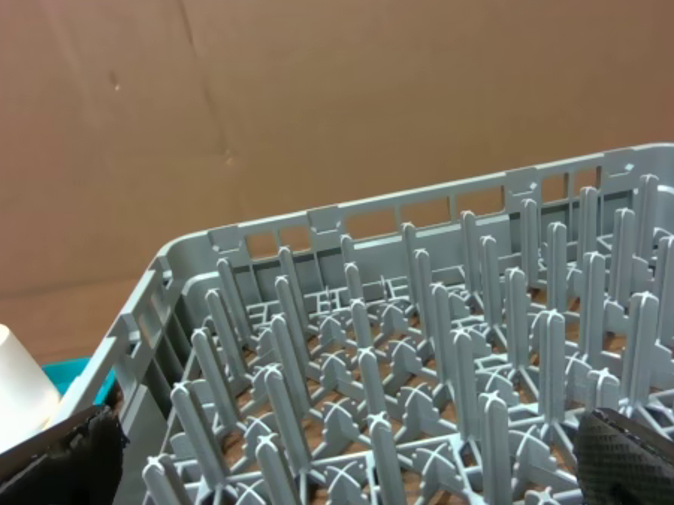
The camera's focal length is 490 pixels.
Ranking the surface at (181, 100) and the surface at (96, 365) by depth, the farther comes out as the surface at (181, 100).
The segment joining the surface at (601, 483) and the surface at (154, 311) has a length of 13.9 in.
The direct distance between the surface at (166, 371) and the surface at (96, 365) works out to 3.7 in.
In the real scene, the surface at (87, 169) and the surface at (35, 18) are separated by 6.6 in, point to point.
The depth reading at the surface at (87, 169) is 23.6 in.
